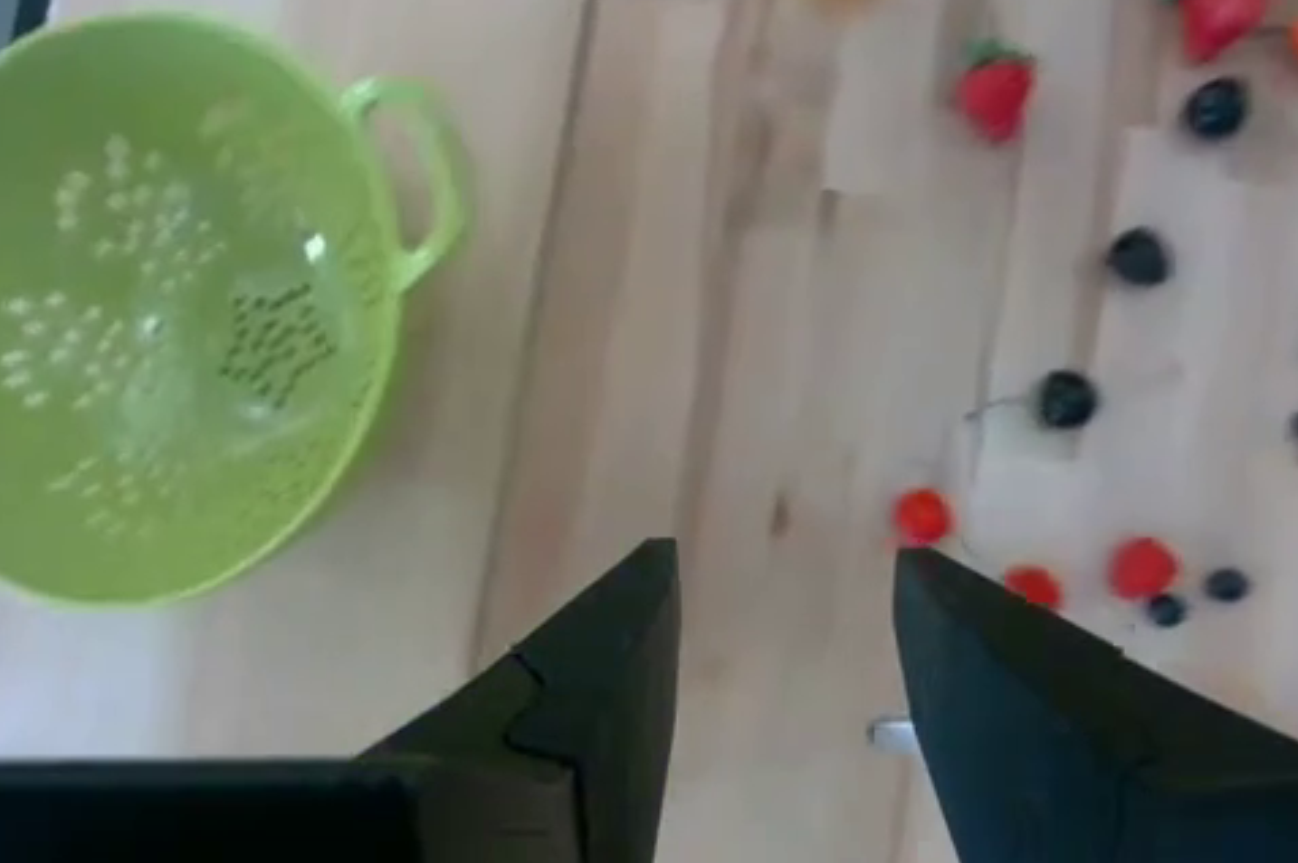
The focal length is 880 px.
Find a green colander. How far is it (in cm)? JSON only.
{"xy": [118, 310], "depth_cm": 27.4}
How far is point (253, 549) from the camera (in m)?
0.21
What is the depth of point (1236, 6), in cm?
37.7
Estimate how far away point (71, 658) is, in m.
0.29
